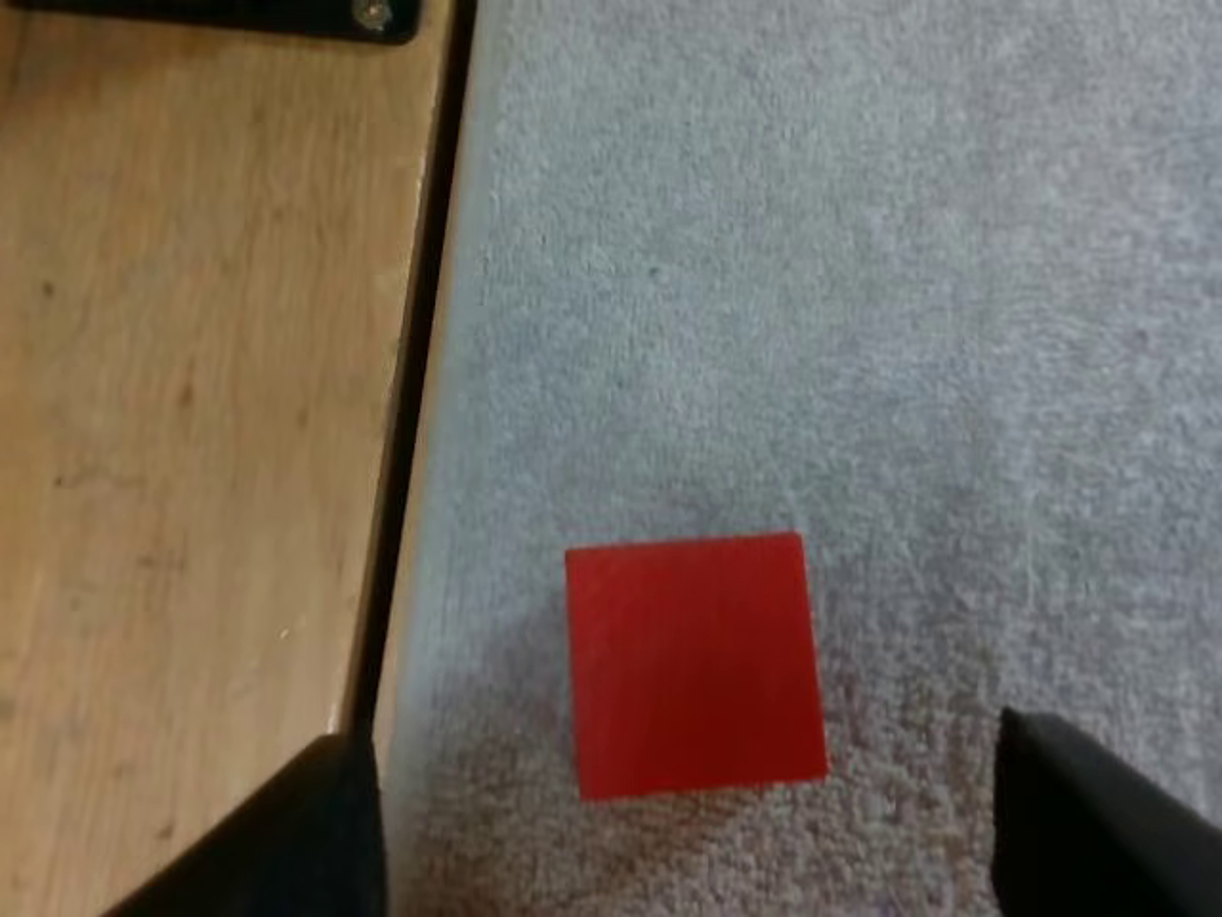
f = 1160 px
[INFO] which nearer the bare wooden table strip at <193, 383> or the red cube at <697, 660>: The red cube.
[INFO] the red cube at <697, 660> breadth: 3.9 cm.
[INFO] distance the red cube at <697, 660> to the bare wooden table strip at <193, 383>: 12.0 cm.
